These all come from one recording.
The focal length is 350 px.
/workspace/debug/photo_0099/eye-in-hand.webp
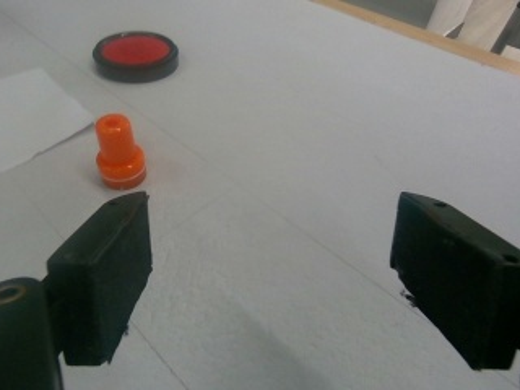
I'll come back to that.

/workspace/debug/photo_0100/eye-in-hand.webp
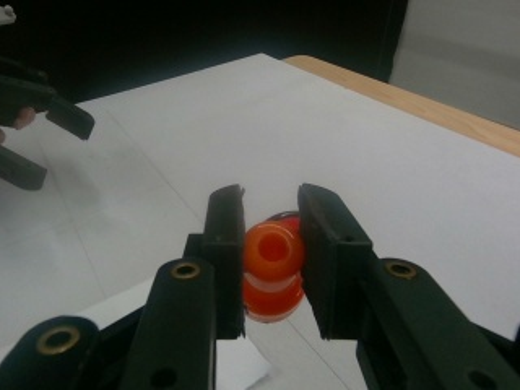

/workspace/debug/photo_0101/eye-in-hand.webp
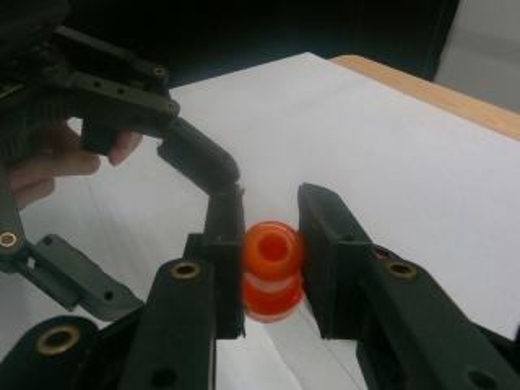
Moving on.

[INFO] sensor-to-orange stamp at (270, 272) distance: 93 mm.
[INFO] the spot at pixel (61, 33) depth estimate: 149 mm.
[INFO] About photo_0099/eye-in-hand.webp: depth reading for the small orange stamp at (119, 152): 182 mm.
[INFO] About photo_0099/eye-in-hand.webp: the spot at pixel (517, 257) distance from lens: 70 mm.
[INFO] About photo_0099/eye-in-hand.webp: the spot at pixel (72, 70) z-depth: 279 mm.
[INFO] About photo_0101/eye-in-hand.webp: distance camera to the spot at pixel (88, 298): 115 mm.
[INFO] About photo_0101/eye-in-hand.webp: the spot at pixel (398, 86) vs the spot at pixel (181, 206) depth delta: 206 mm.
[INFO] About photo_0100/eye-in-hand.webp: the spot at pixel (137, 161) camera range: 371 mm.
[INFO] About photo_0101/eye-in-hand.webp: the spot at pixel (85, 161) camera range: 191 mm.
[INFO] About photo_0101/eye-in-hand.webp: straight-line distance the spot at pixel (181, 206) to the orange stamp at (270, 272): 224 mm.
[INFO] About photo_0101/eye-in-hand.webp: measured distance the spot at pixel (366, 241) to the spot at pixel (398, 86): 495 mm.
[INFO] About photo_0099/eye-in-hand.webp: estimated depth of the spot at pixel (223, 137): 239 mm.
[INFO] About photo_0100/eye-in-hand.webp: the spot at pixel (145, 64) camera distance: 649 mm.
